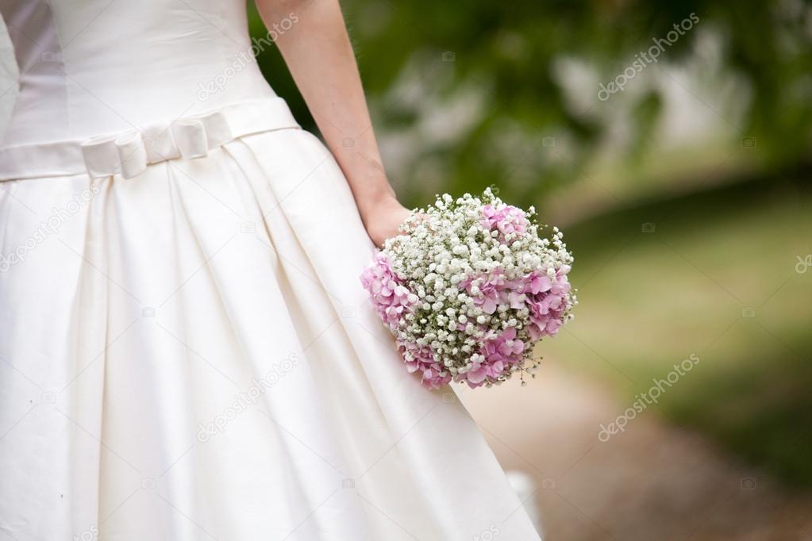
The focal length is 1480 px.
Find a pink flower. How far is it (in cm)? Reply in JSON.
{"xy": [386, 291], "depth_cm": 161.9}
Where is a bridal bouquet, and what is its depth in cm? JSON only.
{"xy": [471, 290], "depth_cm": 161.4}
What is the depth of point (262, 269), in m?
1.64
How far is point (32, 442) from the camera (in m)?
1.57
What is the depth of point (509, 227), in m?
1.65
